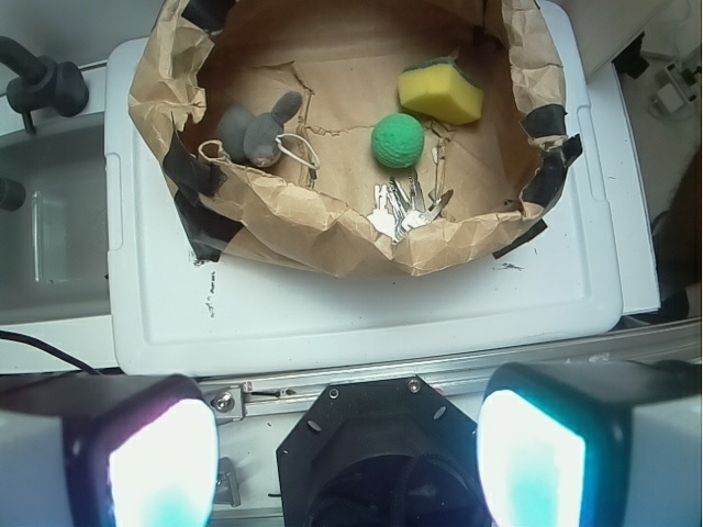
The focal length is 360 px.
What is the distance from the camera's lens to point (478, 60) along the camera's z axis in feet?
0.95

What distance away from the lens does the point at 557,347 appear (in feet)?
0.95

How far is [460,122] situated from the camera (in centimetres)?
28.9

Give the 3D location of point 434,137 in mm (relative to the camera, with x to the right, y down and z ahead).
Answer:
(83, -108, 296)

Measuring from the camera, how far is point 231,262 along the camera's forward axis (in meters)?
0.30

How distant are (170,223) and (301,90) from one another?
15.7cm

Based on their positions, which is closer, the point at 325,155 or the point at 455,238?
the point at 455,238

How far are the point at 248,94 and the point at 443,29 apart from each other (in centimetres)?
17.4

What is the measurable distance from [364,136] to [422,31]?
0.11 meters

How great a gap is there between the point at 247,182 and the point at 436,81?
0.17 meters

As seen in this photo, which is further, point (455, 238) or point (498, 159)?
point (498, 159)

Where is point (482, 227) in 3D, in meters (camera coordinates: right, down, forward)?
(0.082, -0.023, 0.199)

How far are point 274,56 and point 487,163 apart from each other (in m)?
0.20

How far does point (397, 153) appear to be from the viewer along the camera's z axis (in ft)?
0.89

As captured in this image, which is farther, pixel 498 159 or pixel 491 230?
pixel 498 159

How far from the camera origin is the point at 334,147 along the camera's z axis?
0.29m

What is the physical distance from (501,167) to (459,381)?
17.6 cm

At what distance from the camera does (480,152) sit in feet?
0.96

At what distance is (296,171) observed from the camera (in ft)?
0.96

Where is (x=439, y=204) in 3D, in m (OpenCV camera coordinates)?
(0.085, -0.051, 0.289)

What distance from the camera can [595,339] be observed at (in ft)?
0.95
